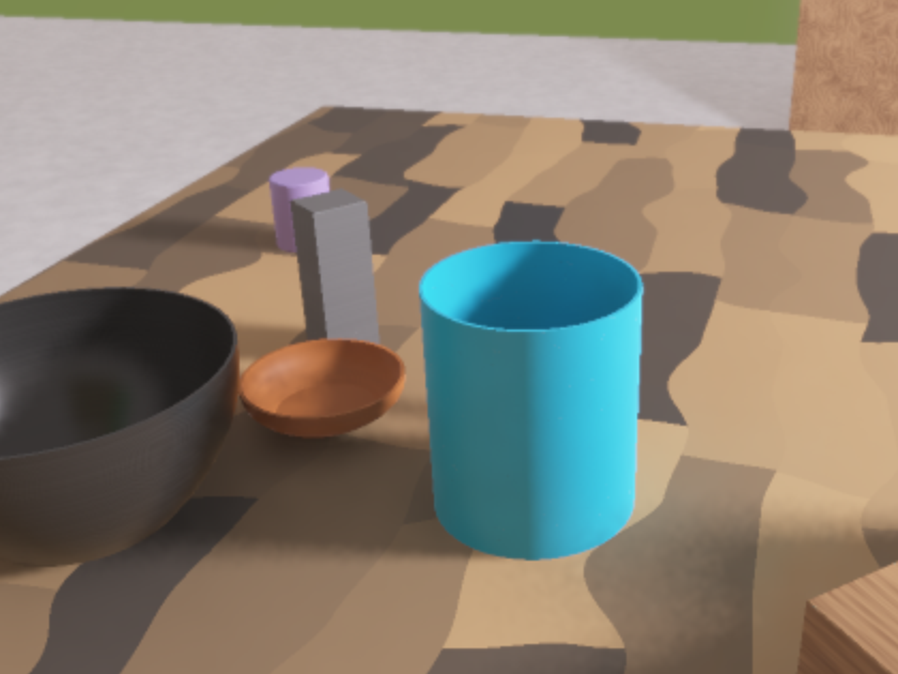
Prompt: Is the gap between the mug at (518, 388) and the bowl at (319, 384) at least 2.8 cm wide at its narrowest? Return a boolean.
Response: True

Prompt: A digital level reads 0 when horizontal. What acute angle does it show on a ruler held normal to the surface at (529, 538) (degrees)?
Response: 0°

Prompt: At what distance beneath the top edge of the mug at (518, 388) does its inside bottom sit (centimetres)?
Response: 11.1 cm

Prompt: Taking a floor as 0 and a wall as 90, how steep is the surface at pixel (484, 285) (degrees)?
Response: 90°

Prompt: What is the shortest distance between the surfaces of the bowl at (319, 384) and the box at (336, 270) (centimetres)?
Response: 1.6 cm

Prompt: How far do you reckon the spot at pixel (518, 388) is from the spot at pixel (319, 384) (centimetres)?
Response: 21.3 cm

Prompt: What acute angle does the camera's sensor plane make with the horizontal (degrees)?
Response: 63°

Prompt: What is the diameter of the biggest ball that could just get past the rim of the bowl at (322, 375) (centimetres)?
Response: 8.6 cm

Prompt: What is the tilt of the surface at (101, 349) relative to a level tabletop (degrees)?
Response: 72°

